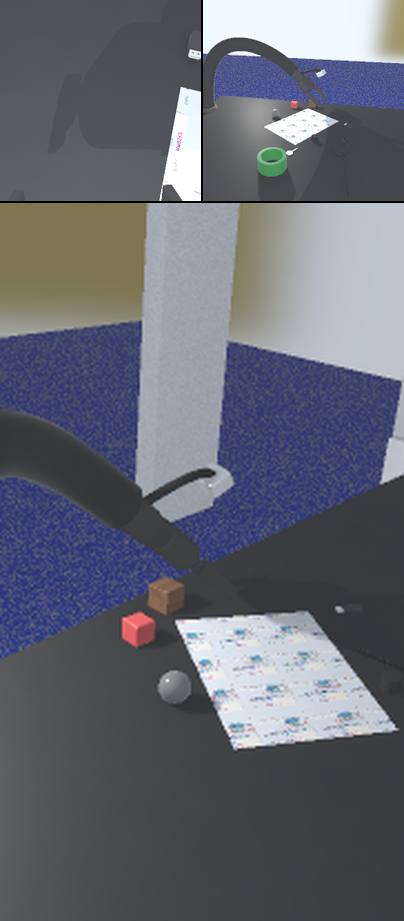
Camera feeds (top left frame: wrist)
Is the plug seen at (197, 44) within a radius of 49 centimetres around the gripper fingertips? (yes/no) yes
